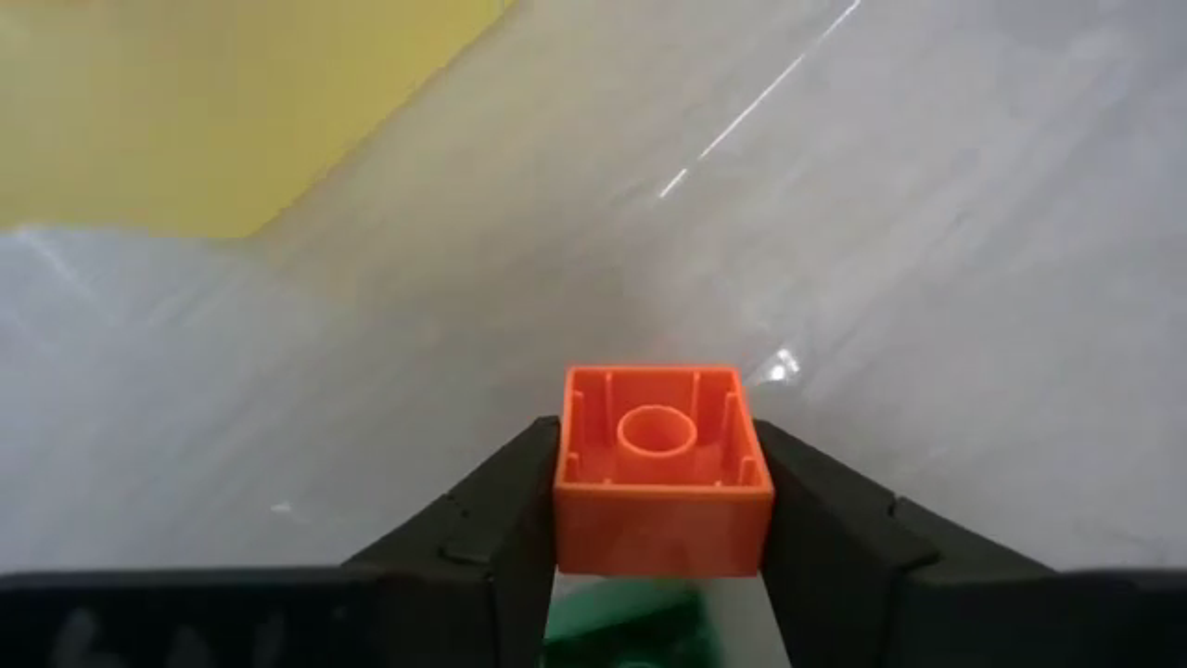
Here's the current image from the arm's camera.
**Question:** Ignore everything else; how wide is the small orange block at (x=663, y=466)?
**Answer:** About 0.031 metres.

